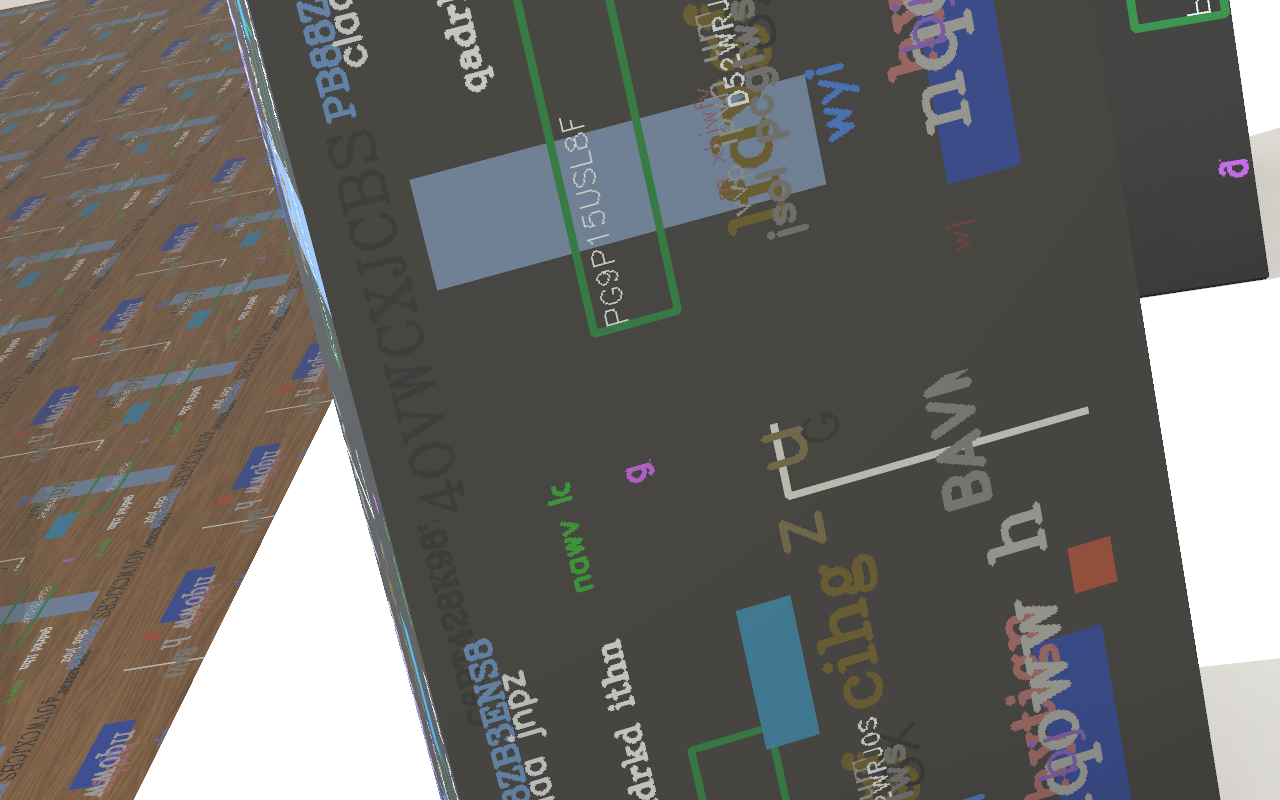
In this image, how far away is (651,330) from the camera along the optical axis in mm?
343

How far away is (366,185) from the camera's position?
330mm

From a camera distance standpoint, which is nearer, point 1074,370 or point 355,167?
point 355,167

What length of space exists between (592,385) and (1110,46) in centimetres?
25.9

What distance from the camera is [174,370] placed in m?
3.044

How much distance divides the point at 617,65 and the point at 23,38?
4.822m

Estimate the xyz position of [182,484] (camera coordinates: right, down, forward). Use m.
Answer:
(-0.432, 0.080, 2.709)

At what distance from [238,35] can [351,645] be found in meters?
0.165

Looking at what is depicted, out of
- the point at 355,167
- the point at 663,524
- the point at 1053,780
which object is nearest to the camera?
the point at 355,167

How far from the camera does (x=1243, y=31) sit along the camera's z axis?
2.505ft

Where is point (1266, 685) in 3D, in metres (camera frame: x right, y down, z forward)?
(0.093, 0.043, 0.428)

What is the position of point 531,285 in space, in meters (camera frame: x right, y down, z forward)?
(-0.013, -0.013, 0.338)

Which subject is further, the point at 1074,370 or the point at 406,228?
the point at 1074,370

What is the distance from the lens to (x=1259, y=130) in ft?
2.233

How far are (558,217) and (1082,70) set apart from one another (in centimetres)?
6.6

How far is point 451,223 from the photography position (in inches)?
13.14

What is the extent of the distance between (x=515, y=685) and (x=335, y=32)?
0.084m

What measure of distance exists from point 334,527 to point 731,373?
0.770ft

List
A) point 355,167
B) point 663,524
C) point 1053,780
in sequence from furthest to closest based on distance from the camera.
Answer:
point 1053,780
point 663,524
point 355,167

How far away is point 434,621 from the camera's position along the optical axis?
348mm

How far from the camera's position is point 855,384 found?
351 millimetres

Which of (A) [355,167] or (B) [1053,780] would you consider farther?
(B) [1053,780]

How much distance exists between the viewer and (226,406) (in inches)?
114.02
